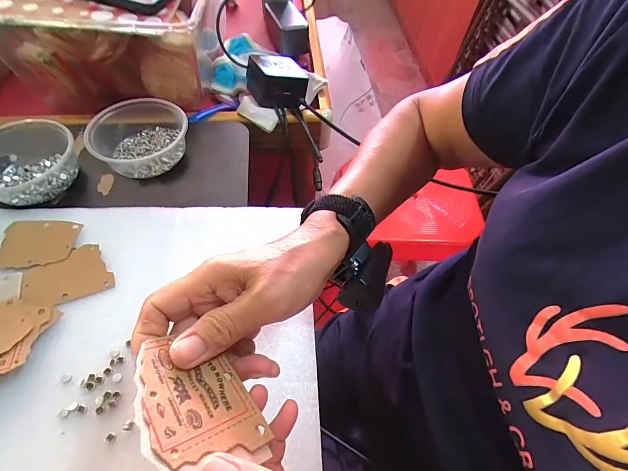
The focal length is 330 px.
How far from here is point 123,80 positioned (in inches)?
19.36

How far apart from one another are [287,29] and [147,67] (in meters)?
0.279

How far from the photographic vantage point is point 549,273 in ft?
0.622

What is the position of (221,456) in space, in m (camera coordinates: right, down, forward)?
(-0.042, 0.099, 0.144)

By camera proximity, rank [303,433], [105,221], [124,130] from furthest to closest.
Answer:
1. [124,130]
2. [105,221]
3. [303,433]

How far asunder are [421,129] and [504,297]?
0.608 feet

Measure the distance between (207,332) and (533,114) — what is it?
10.27 inches

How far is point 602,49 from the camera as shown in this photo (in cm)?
17.9

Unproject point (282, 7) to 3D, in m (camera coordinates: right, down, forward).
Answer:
(-0.068, -0.489, 0.718)

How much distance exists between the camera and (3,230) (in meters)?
0.337

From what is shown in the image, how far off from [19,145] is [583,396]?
60.5 cm

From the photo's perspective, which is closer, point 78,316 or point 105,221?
point 78,316

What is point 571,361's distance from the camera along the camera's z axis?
7.05 inches

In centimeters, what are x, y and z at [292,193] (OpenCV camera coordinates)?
(-3.9, -7.3, 57.2)

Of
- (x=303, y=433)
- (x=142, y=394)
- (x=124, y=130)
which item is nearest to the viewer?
(x=142, y=394)

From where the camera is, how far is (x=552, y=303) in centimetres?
18.9

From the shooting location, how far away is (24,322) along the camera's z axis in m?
0.273

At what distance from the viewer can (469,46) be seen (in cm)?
116.7

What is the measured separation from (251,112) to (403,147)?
10.62 inches

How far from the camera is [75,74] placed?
47.5 cm

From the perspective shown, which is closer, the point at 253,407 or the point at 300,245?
the point at 253,407

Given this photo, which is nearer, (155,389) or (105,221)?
(155,389)

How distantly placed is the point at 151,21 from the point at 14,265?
12.92 inches
